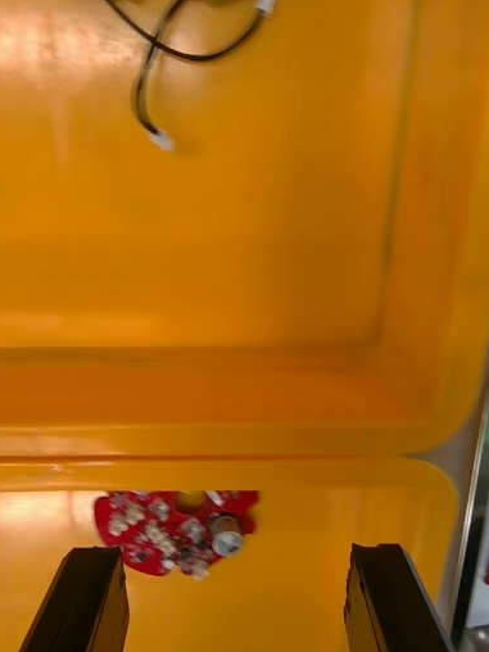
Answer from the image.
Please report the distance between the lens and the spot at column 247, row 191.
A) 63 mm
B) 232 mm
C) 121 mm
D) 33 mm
B

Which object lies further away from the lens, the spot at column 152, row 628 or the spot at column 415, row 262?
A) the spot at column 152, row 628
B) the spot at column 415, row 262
A

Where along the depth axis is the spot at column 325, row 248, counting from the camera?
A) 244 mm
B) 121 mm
A

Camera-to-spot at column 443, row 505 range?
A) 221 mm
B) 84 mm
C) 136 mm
A

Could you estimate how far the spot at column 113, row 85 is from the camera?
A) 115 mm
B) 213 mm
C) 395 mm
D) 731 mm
B

